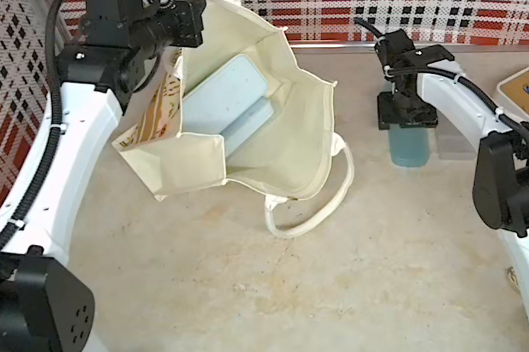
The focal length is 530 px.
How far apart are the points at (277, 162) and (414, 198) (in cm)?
26.9
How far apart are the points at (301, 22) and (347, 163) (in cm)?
48.8
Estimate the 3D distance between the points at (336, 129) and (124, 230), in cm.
43.2
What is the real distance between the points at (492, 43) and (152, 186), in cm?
84.1
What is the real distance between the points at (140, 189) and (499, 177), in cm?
64.1
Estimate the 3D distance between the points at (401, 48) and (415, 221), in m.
0.32
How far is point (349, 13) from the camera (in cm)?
124.0
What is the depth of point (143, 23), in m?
0.65
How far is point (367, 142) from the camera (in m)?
1.10
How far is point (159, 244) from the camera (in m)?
0.94
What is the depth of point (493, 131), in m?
0.66
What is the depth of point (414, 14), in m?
1.24
